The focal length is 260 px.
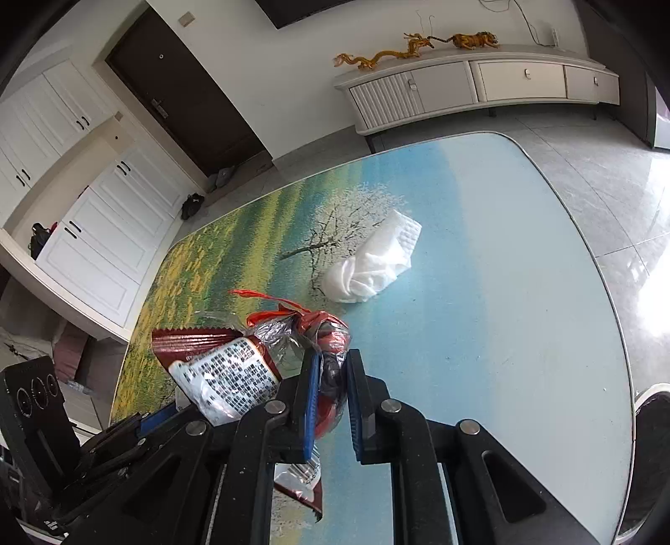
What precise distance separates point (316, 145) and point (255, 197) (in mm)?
504

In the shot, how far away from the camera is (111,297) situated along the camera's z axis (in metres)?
1.316

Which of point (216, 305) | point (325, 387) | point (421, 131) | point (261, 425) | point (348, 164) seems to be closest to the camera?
point (261, 425)

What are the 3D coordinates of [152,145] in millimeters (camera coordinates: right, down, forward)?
(-1611, -1322, 1626)

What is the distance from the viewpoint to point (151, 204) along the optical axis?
172.3cm

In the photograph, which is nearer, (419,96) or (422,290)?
(422,290)

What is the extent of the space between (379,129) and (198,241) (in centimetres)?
105.9

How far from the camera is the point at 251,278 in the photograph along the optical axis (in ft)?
0.814

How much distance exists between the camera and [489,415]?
0.102 meters

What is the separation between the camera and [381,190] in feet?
0.745

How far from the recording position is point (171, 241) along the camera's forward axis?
1.914 metres

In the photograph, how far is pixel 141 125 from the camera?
4.760 ft

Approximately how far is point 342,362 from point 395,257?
2.97 inches

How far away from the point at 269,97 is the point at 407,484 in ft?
5.324

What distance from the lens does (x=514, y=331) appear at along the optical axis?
116 mm

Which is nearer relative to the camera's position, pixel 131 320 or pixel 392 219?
pixel 392 219

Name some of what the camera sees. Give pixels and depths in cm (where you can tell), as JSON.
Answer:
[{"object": "white TV cabinet", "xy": [473, 84]}, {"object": "crumpled white tissue", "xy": [372, 263], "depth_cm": 15.2}, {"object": "brown snack bag", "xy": [226, 372], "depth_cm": 10.5}]

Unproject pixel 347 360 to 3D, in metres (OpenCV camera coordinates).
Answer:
(0.008, 0.030, 0.112)
